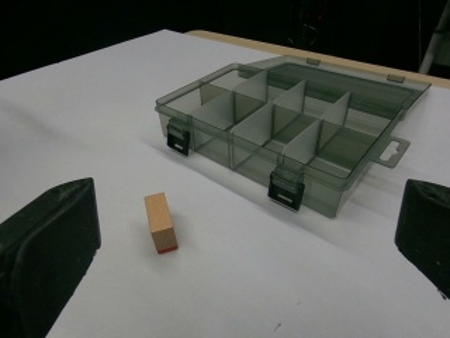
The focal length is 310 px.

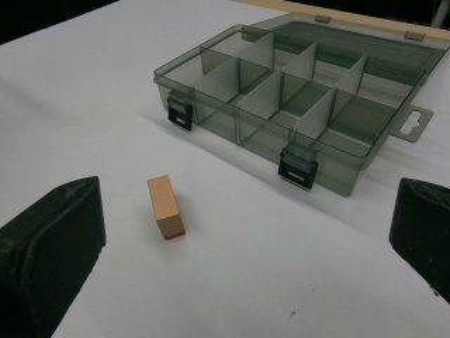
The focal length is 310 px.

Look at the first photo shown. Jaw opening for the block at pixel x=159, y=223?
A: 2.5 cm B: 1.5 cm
B
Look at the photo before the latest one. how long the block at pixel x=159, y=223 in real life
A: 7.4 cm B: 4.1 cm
B
